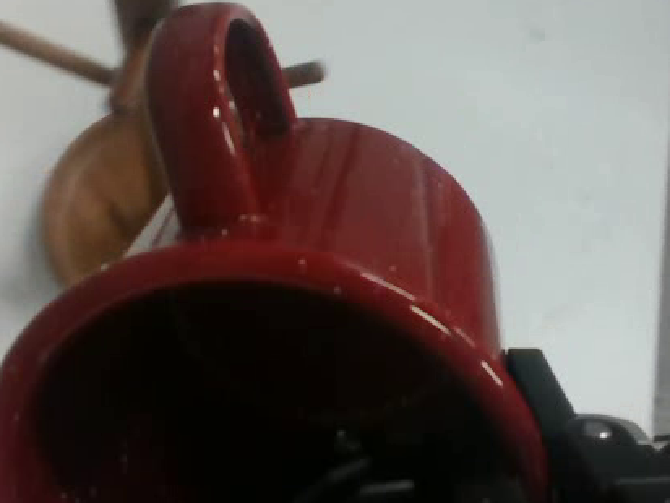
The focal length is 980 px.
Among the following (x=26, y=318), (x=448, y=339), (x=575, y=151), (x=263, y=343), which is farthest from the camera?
(x=575, y=151)

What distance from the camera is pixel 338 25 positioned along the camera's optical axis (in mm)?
620

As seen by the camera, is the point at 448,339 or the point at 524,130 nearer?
the point at 448,339

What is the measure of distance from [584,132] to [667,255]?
718 millimetres

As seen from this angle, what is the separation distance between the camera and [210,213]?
13.4 cm

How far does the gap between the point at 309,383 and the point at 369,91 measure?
41.7cm

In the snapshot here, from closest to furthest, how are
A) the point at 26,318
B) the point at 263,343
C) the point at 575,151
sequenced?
1. the point at 263,343
2. the point at 26,318
3. the point at 575,151

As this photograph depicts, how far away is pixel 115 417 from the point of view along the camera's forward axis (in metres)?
0.183

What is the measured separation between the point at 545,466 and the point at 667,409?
111.6cm

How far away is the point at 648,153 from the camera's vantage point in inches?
23.74

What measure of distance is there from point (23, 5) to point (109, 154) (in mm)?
129

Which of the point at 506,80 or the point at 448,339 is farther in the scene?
the point at 506,80

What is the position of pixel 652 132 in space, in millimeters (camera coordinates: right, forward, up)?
(197, 610, 74)

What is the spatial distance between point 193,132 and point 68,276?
403mm

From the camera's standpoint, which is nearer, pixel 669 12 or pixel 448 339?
pixel 448 339

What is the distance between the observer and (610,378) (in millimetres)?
537

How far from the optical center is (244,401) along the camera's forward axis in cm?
20.7

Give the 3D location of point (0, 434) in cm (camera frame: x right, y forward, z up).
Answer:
(-4.9, 14.6, -2.7)

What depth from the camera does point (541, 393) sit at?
15.2 cm

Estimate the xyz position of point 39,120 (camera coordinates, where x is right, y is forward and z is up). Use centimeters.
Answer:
(-17.1, 56.8, 7.6)

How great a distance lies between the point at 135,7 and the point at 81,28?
268 millimetres

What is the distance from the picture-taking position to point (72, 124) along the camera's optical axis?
569 millimetres

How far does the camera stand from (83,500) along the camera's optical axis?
172mm
